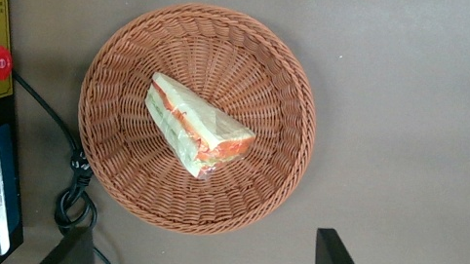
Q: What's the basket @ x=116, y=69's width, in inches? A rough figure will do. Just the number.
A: 11
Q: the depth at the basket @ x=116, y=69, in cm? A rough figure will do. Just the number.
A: 47
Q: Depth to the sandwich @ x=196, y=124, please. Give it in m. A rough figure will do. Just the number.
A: 0.41
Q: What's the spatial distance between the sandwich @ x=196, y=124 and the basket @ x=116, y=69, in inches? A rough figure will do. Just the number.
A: 6
